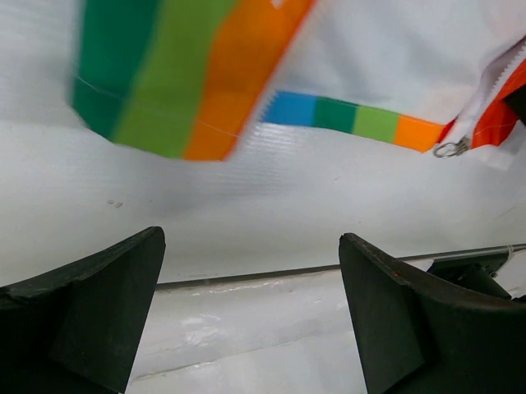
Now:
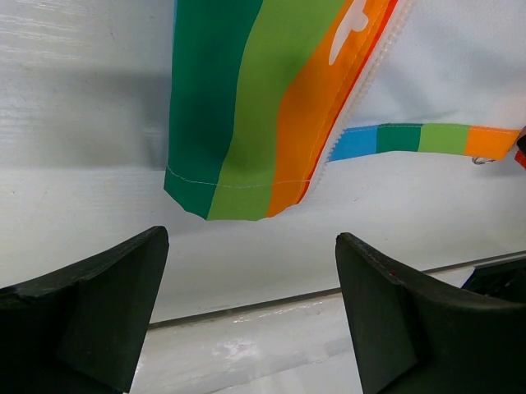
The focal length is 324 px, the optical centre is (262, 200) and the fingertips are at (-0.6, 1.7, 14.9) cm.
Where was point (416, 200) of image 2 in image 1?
[384, 186]
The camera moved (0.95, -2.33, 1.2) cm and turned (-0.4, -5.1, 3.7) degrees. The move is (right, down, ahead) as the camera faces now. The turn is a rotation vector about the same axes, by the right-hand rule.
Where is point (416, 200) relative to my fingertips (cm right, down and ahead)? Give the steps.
In image 1: (384, 186)
Lens distortion: small
With the camera's turn undone = (384, 186) rotated by (0.4, 5.1, -3.7) degrees = (417, 174)
Disparity in y = 174 - 200 = -26 px
Pixels from centre = 174 - 200 = -26 px
Depth = (focal length · move down - pixels from centre · move ahead) / disparity = (324 · (-2.33) - (-26) · 1.2) / (-26) = (-754.92 - (-31.2)) / (-26) = -723.72 / (-26) = 27.8 cm
Right of the camera = (x - centre x) · depth / focal length = (416 - 262) · 27.8 / 324 = 13.2 cm
Down from the camera = (y - centre y) · depth / focal length = (200 - 200) · 27.8 / 324 = 0.0 cm
From the fingertips = (right, down, depth) - fingertips = (13.2, 0.0, 27.8) - (-0.6, 1.7, 14.9) = (13.8, -1.7, 12.9) cm
Would the fingertips close on that exact spot? no
